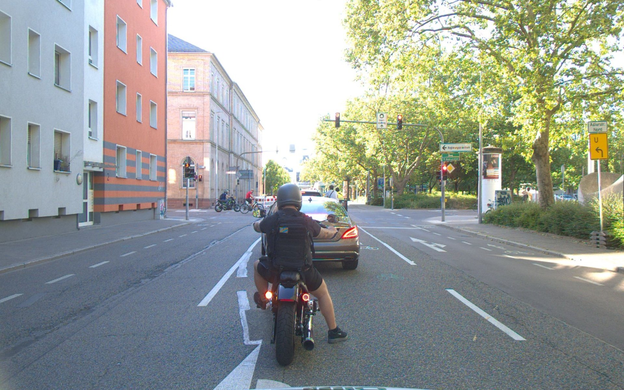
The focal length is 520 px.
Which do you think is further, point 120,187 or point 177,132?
point 177,132

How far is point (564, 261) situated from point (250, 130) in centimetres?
6993

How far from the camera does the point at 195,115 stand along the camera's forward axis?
48.3 m

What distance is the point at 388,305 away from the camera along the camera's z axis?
24.1 feet

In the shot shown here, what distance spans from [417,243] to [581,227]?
5428 millimetres

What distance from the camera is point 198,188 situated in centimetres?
4804

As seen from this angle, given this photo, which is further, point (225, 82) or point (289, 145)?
point (225, 82)

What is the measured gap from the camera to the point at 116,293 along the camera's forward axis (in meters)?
8.47

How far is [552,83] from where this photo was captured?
20.2 meters

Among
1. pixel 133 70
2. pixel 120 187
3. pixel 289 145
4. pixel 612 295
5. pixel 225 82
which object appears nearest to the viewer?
pixel 612 295

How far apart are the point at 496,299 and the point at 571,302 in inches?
43.5

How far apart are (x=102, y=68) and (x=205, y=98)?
26.7m

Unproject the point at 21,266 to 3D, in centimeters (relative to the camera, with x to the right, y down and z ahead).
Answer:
(-636, 153, 1129)

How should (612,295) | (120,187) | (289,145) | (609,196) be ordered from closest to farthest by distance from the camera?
1. (612,295)
2. (609,196)
3. (120,187)
4. (289,145)

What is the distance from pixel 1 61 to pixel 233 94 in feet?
153

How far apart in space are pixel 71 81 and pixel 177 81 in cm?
3026

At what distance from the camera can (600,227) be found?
15851mm

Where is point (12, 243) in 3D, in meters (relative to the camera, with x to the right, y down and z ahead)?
(-8.61, 1.40, 14.82)

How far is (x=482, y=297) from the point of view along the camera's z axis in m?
8.00

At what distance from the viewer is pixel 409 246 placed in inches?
614

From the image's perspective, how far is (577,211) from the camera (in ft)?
56.5

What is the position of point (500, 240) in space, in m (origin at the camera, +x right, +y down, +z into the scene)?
(6.59, 1.66, 18.80)

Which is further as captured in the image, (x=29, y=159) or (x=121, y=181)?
(x=121, y=181)
